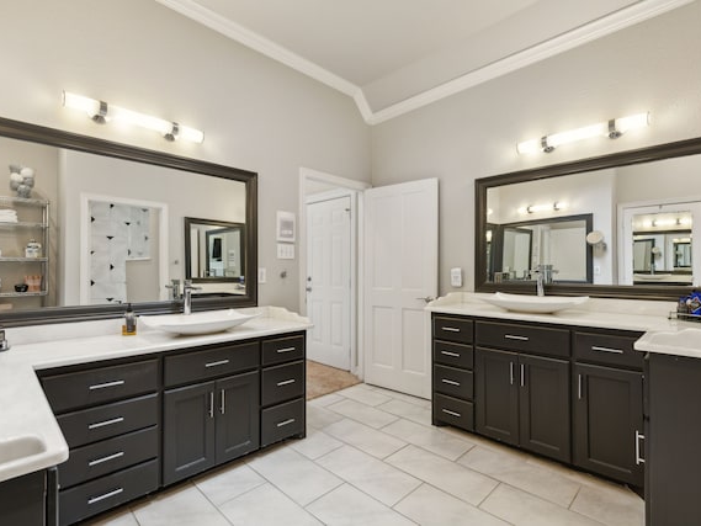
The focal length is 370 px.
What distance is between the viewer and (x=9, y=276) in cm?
194

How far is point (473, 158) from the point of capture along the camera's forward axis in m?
3.31

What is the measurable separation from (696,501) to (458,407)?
1453 mm

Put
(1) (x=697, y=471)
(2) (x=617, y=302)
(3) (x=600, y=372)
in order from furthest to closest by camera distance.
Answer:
(2) (x=617, y=302) → (3) (x=600, y=372) → (1) (x=697, y=471)

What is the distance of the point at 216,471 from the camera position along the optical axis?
88.6 inches

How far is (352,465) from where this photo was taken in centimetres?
234

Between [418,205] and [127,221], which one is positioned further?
[418,205]

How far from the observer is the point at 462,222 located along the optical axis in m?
3.36

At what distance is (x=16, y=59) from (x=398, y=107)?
2.94 metres

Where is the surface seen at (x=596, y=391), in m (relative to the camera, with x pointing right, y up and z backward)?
(1.42, -0.74, -2.19)

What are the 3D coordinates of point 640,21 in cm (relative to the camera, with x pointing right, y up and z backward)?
(189, 158, -250)

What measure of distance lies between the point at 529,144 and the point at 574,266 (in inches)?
39.5

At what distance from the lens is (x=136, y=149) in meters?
2.38

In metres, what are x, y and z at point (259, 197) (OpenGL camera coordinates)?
(-0.75, 0.53, -3.04)

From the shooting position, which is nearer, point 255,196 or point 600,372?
point 600,372

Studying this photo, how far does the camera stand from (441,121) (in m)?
3.51

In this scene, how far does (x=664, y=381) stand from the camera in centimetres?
152

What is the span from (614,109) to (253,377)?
119 inches

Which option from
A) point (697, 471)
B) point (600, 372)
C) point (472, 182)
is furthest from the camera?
point (472, 182)

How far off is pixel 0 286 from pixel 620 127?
12.6 ft

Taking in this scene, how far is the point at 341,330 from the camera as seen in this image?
4.35 meters

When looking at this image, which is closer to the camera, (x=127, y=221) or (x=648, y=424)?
(x=648, y=424)

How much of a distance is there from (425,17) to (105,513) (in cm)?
367
